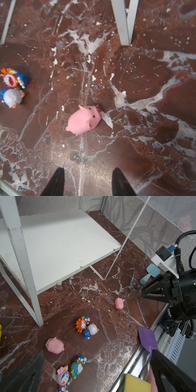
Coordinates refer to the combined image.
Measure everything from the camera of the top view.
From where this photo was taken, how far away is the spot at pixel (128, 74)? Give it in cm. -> Looks like 18.6cm.
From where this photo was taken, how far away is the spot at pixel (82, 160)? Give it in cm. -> Looks like 18.3cm.
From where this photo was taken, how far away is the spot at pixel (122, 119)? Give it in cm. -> Looks like 17.8cm.
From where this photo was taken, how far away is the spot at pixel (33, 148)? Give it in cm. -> Looks like 21.2cm.
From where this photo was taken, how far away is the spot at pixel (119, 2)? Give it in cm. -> Looks like 12.4cm.
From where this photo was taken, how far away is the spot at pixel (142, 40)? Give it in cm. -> Looks like 18.8cm.
